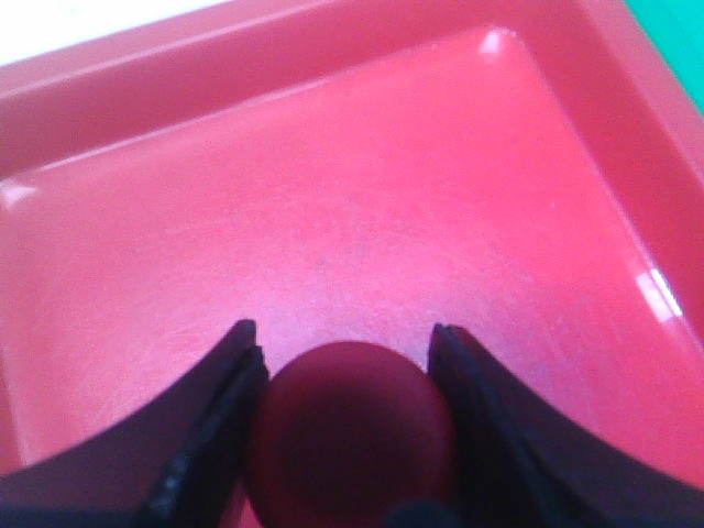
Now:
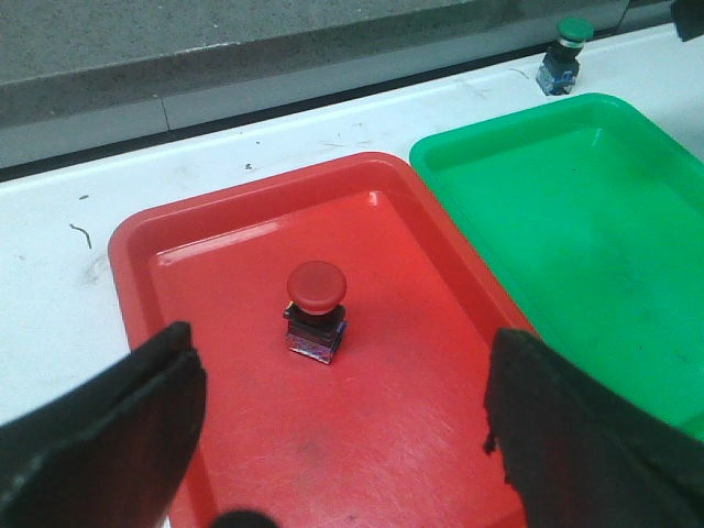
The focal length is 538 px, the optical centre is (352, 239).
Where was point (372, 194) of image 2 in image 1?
[491, 36]
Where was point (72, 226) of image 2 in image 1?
out of view
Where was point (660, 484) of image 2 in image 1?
on the gripper
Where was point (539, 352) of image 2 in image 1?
on the gripper
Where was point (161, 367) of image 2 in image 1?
on the gripper
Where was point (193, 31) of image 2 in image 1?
out of view
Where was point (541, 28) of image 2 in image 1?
out of view
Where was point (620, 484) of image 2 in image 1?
on the gripper
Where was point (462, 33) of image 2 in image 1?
out of view
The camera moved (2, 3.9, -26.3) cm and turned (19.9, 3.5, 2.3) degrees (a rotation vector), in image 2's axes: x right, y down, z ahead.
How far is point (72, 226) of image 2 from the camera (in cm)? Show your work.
In image 1: out of view, so can't triangulate
Depth ≈ 45.9 cm
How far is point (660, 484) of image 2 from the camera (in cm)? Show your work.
In image 1: it moves with the camera, so can't triangulate
Depth ≈ 6.5 cm
